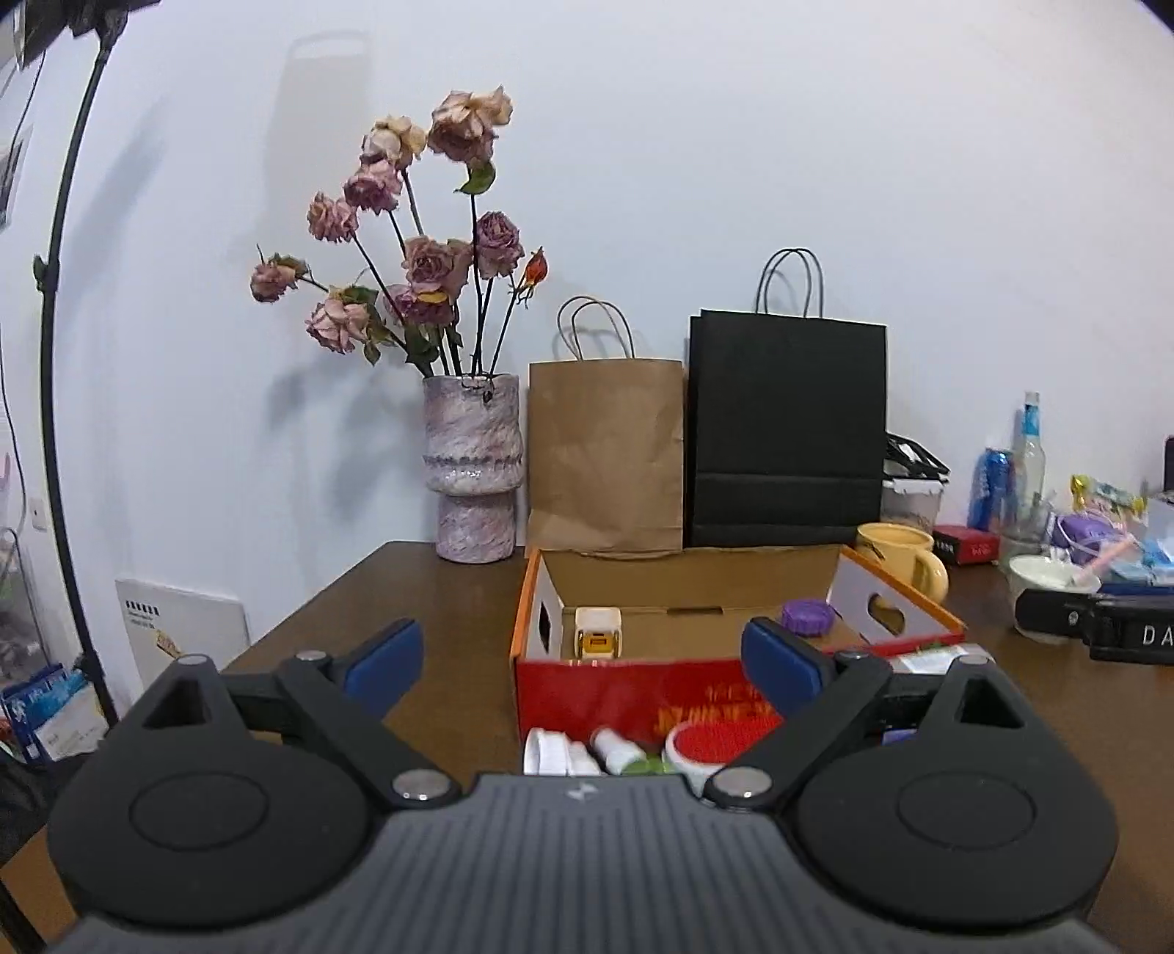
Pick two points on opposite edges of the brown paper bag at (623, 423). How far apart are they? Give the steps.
Physical size: about 20.5 cm
Opposite edges: (527, 423), (682, 424)
Apparent size = sqrt((682 - 527)^2 + (424 - 423)^2) = 155 px
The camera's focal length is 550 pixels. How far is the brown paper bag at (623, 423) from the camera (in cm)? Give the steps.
Distance from the camera = focal length * physical size / apparent size = 550 * 20.5 / 155 = 72.7 cm
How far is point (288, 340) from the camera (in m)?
0.77
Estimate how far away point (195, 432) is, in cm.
80.9
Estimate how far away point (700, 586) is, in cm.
54.1
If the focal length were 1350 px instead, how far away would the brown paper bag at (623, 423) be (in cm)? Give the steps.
Distance from the camera = focal length * physical size / apparent size = 1350 * 20.5 / 155 = 178.5 cm
